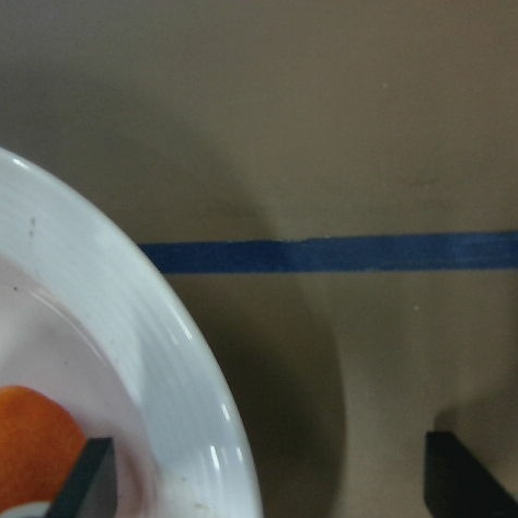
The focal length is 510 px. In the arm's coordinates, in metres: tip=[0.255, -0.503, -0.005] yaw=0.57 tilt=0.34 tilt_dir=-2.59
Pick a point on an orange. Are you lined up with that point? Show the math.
Orange: pixel (1, 449)
Going straight down, the gripper lands at: (266, 446)
Error right in the image ≈ -0.060 m
Error up in the image ≈ 0.012 m
Image right, in the arm's axes = (cos(yaw), sin(yaw)) = (cos(0.57), sin(0.57)) = (0.842, 0.540)
Image up, in the arm's axes = (-sin(yaw), cos(yaw)) = (-0.540, 0.842)
Move = error right × image right + error up × image up = -0.060 × (0.842, 0.540) + 0.012 × (-0.540, 0.842) = (-0.057, -0.022) m
Target = tip + move = (0.255, -0.503) + (-0.057, -0.022) = (0.198, -0.525) m
Length of the move = √((-0.057)² + (-0.022)²) = 0.061 m
Lined up (within 0.02 m)? 0.061 ≥ 0.02, so no
